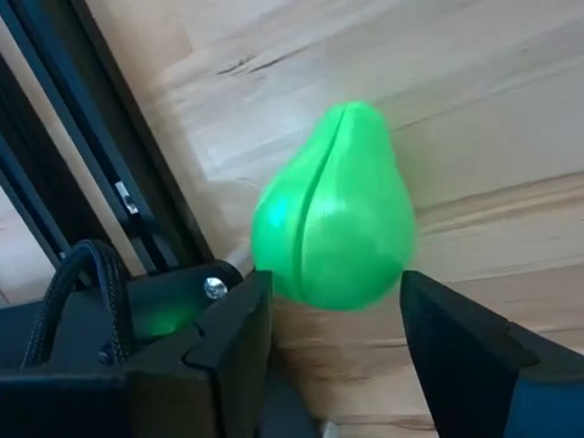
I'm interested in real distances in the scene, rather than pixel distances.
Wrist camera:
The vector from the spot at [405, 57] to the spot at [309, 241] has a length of 6.4 cm.
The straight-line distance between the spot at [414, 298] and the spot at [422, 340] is 1.0 cm.
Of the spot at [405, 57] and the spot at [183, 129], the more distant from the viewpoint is the spot at [183, 129].
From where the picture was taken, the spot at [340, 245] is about 10.8 cm away.
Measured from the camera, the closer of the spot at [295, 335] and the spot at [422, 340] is the spot at [422, 340].
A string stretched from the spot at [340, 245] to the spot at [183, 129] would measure 8.7 cm.
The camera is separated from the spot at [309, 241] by 10.9 cm.
